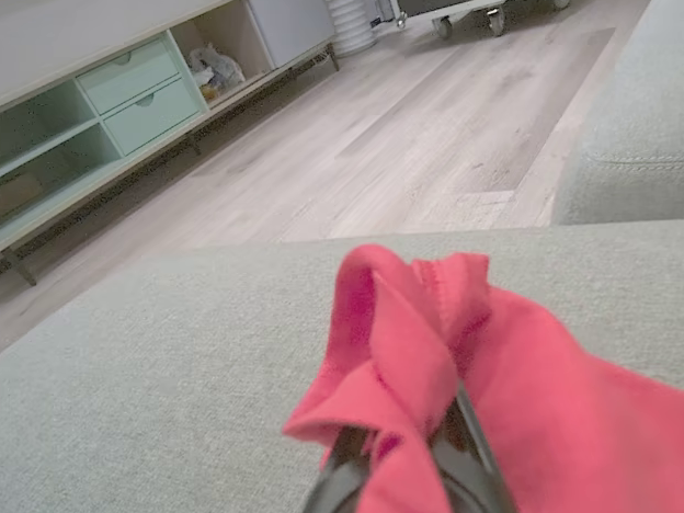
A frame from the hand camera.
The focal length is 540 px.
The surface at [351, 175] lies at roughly 165 centimeters from the camera.
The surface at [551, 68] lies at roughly 183 centimeters from the camera.
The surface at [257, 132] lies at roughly 251 centimeters from the camera.
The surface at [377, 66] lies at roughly 279 centimeters from the camera.
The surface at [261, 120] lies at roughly 271 centimeters from the camera.
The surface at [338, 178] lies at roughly 168 centimeters from the camera.
